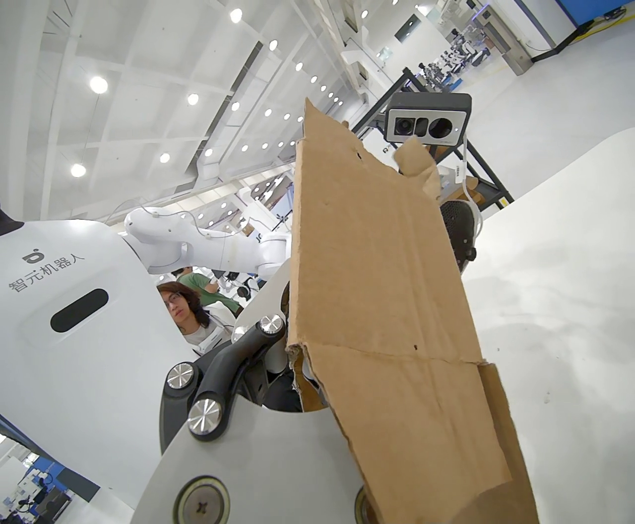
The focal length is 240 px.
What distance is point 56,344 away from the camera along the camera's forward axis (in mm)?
245

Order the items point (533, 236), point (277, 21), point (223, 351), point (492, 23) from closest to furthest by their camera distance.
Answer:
1. point (223, 351)
2. point (533, 236)
3. point (492, 23)
4. point (277, 21)

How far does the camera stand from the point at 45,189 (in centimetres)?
277.2

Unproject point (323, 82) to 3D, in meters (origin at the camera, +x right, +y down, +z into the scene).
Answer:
(0.338, -3.864, 5.319)

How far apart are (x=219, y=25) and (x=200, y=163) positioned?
91.16 inches

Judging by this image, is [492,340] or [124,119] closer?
[492,340]

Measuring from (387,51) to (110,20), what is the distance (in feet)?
15.803

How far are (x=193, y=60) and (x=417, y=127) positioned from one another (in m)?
4.519

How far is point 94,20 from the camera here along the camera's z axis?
7.192 ft

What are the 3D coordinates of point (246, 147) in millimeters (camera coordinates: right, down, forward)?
(-1427, -2379, 5418)

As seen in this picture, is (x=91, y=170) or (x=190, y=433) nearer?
(x=190, y=433)

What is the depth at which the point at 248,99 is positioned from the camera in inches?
177.57

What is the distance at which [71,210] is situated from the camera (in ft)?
10.918

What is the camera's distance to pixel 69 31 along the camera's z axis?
6.837 ft

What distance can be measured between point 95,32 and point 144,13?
61.1 centimetres

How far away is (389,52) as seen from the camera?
4734 mm

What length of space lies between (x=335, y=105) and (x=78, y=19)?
4.472 metres

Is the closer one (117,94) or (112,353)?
(112,353)

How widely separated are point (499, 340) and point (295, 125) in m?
6.305

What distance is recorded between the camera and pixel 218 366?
0.226 ft

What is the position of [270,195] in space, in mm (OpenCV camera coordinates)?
(-821, -1197, 5108)

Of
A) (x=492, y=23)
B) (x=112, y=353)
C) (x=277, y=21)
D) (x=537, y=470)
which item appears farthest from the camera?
(x=277, y=21)

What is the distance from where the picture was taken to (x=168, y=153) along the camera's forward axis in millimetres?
4079
